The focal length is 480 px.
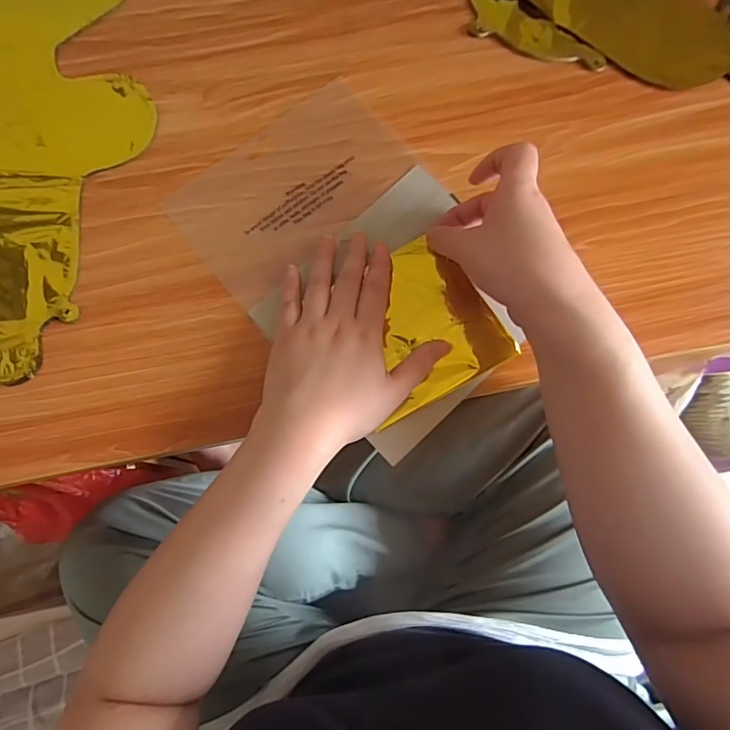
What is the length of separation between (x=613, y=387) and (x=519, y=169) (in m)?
0.155

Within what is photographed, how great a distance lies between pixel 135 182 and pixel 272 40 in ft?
0.604

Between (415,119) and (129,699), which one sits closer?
(129,699)

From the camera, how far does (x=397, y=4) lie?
461 mm

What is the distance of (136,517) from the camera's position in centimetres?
43.5

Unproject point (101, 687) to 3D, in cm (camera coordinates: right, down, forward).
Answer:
(-17.0, 20.7, 27.6)

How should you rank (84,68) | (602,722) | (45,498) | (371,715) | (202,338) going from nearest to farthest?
(602,722) → (371,715) → (202,338) → (84,68) → (45,498)

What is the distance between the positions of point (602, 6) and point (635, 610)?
506mm

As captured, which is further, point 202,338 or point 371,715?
point 202,338

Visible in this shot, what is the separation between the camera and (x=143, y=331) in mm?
354

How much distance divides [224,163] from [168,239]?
8.3cm

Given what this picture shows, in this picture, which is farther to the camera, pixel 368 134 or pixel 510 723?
pixel 368 134

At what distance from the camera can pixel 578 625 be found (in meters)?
0.476

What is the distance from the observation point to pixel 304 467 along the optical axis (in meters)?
0.308

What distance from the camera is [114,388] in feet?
1.122

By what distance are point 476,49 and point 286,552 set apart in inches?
20.36

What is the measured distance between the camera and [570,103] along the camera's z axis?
444 millimetres

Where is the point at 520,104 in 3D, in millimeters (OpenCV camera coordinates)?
(127, -221, 441)

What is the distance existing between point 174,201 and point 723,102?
472 mm

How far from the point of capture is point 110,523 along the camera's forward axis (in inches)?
16.66

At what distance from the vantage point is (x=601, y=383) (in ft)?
0.992

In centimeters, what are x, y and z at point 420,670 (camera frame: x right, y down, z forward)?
(3.4, 20.7, 32.0)

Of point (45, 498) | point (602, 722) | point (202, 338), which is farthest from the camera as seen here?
point (45, 498)
